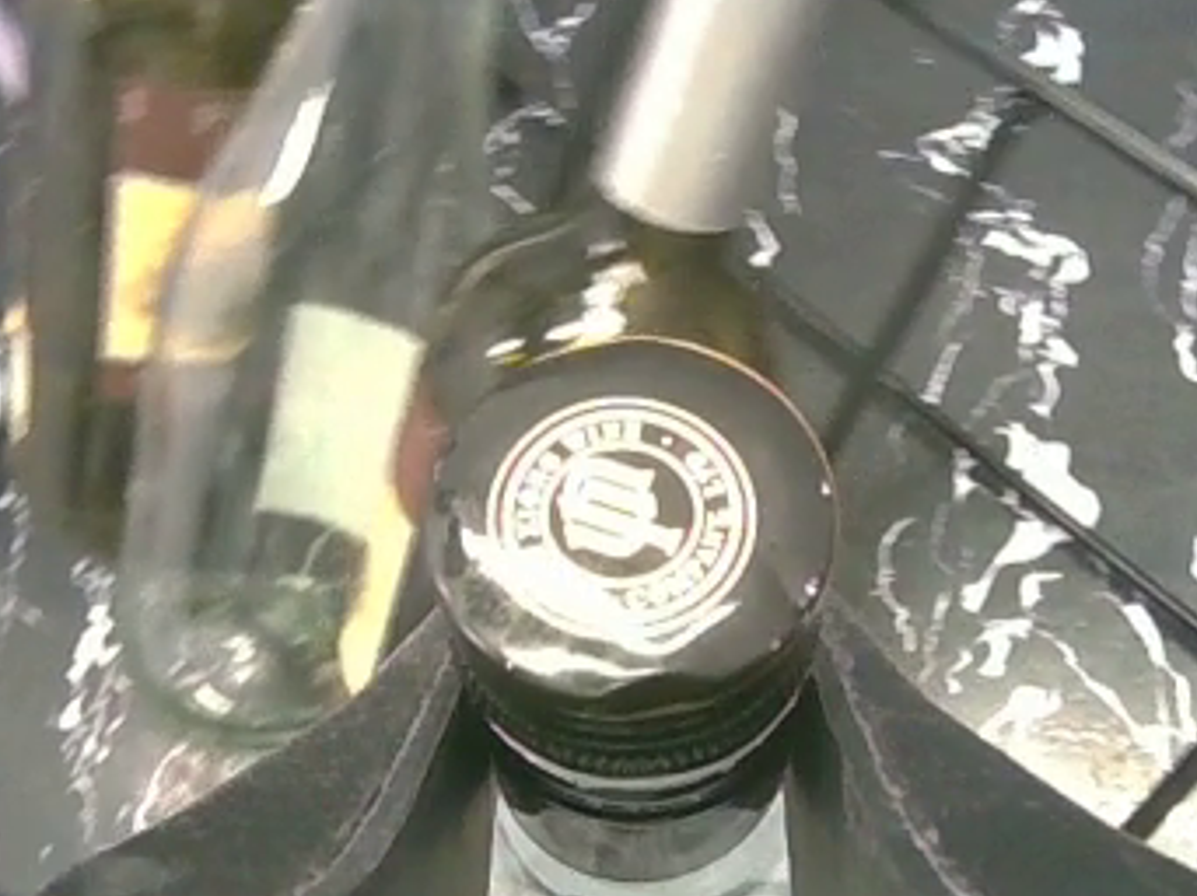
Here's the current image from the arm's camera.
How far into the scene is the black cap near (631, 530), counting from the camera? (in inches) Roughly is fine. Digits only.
4

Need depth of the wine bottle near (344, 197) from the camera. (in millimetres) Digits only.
304

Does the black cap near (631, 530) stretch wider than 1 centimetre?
yes

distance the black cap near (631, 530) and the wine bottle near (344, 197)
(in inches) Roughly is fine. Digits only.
9

